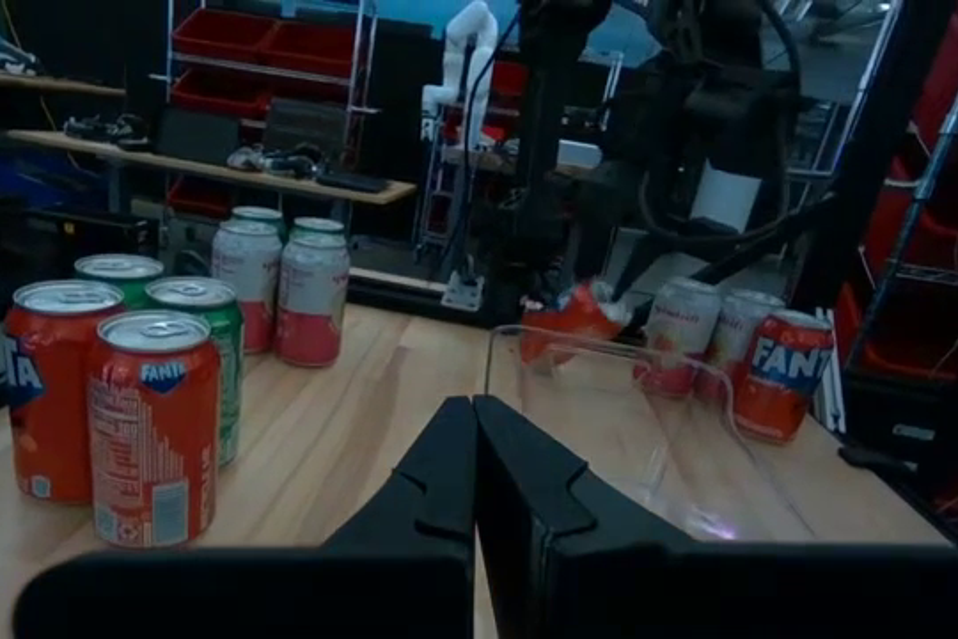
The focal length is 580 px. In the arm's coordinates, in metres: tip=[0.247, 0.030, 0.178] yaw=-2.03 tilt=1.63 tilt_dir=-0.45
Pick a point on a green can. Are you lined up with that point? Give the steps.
Green can: at (201, 295)
Spot straight below the gripper: below the picture
Error right in the picture ~ -0.133 m
Error up in the picture ~ 0.240 m
Picture right, in the arm's axes = (cos(yaw), sin(yaw)) = (cos(-2.03), sin(-2.03)) = (-0.443, -0.896)
Picture up, in the arm's axes = (-sin(yaw), cos(yaw)) = (0.896, -0.443)
Move = error right * picture right + error up * picture up = -0.133 * (-0.443, -0.896) + 0.240 * (0.896, -0.443) = (0.274, 0.013) m
Goal = tip + move = (0.247, 0.030) + (0.274, 0.013) = (0.521, 0.043) m
Length of the move = sqrt(0.274**2 + 0.013**2) = 0.274 m
Lined up (within 0.02 m)? 0.274 >= 0.02, so no
